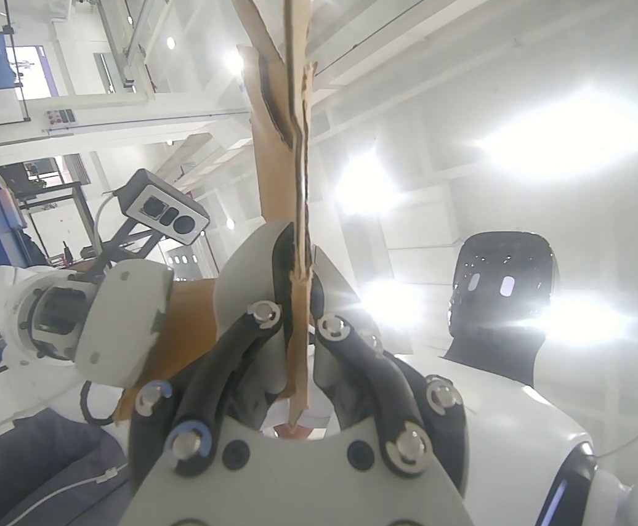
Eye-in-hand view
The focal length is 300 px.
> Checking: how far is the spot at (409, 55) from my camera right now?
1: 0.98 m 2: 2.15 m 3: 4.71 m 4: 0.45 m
3
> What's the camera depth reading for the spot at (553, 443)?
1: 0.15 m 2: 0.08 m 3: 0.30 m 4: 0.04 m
3
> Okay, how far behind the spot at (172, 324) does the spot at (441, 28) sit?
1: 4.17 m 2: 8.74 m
1
